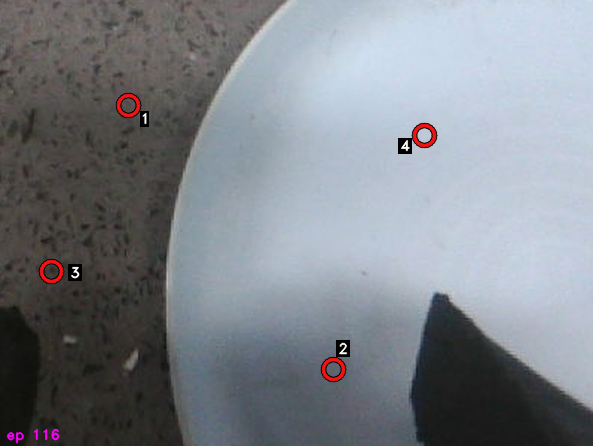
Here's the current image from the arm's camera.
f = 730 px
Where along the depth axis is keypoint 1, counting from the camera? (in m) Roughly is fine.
0.17
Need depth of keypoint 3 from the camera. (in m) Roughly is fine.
0.16
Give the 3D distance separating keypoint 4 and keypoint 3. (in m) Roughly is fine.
0.09
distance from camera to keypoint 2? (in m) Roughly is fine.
0.17
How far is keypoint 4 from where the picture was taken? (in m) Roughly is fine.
0.18
